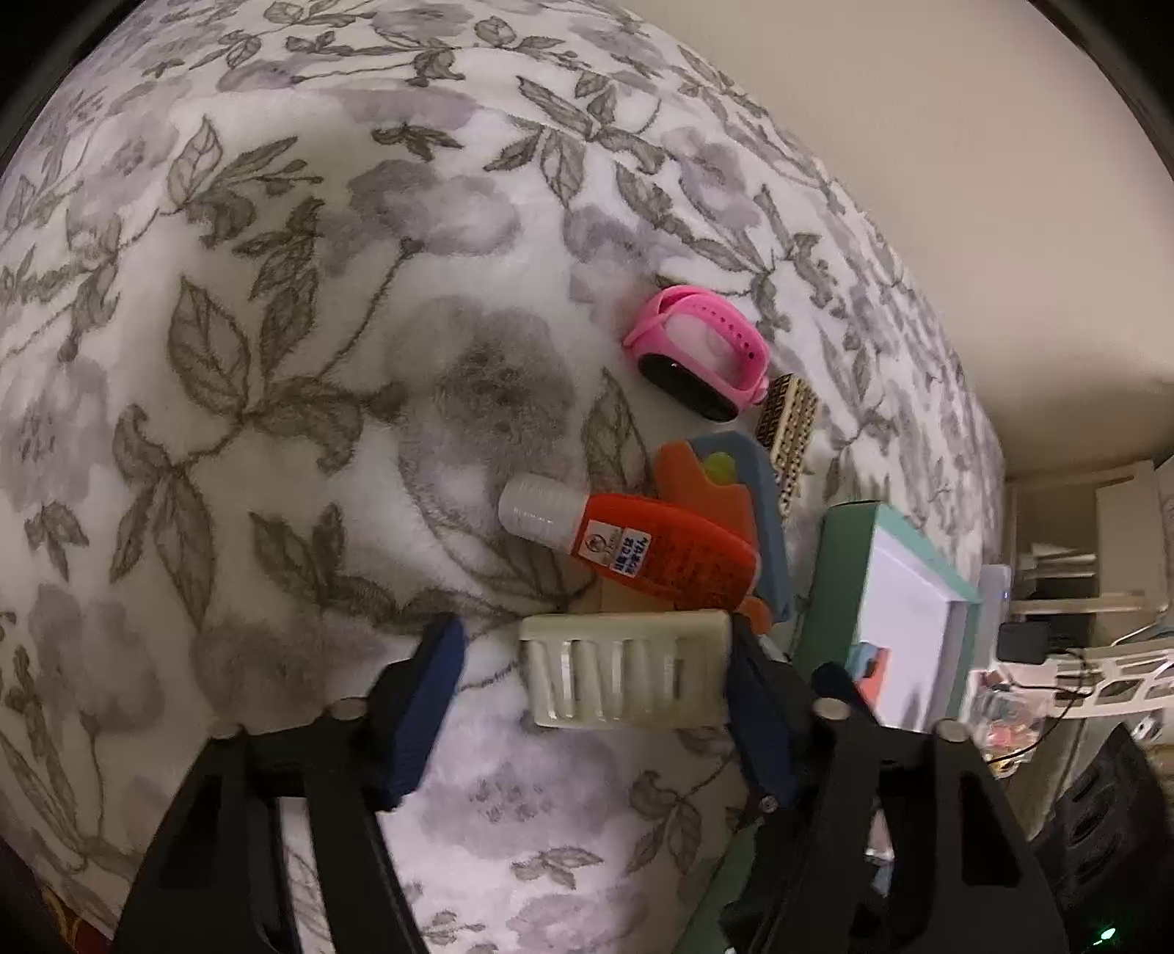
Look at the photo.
For the pink smartwatch to reach the orange bottle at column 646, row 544, which vertical direction in the image does it need to move?
A. up
B. down
Answer: B
Looking at the gripper camera image, is the orange bottle narrower than 0.5 inches?
A. No
B. Yes
Answer: A
